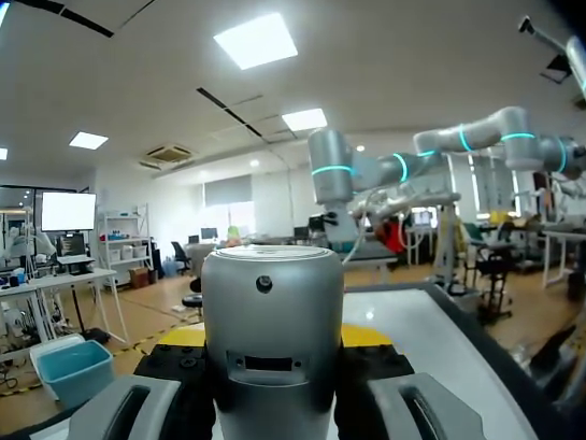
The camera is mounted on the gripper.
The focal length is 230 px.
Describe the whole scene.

This is a wide-angle view of a bright workshop or lab with a wooden-looking floor and a white ceiling. A silver cylindrical device and two gripper fingers fill the front, with a white tabletop behind them and a silver robot arm with glowing blue rings on the right. Desks, screens, shelves and chairs are spread around the room.

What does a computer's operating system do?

It manages the computer's hardware and lets other programs run on it.

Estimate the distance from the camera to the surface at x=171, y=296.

3.18 meters

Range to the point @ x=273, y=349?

0.06 meters

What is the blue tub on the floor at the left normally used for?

Holding or carrying things

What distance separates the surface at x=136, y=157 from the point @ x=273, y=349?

4.85 meters

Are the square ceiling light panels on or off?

On

